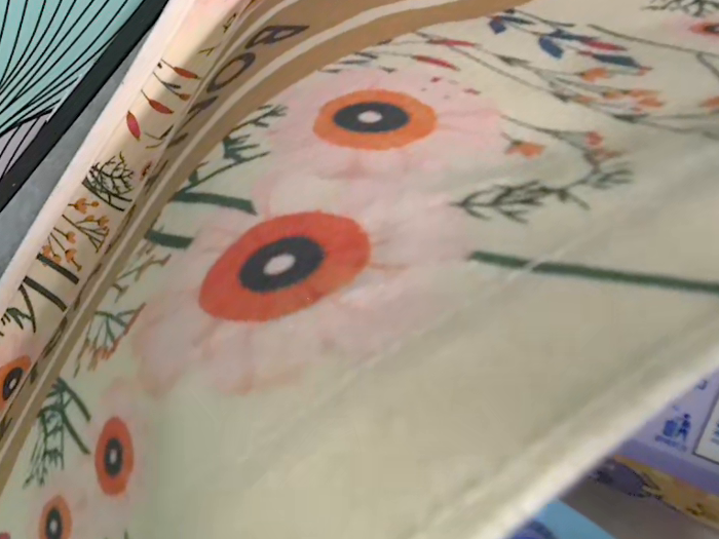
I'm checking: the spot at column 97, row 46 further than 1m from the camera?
No.
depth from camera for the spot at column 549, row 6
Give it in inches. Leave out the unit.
7.3
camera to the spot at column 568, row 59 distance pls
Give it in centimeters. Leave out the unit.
16.5
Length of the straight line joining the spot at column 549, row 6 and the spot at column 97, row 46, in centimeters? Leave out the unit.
42.5
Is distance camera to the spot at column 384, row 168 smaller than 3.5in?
No.
